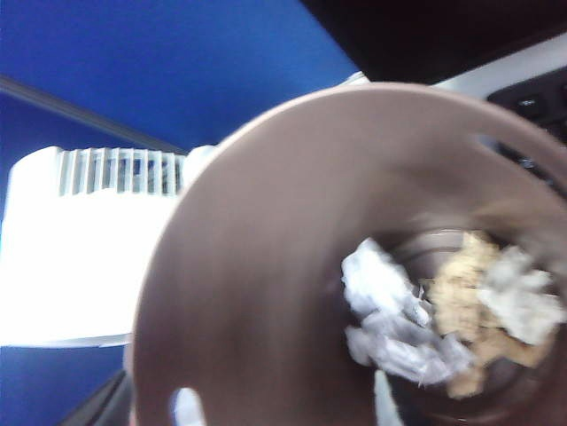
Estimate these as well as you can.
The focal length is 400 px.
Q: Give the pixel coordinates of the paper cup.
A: no paper cup in this image
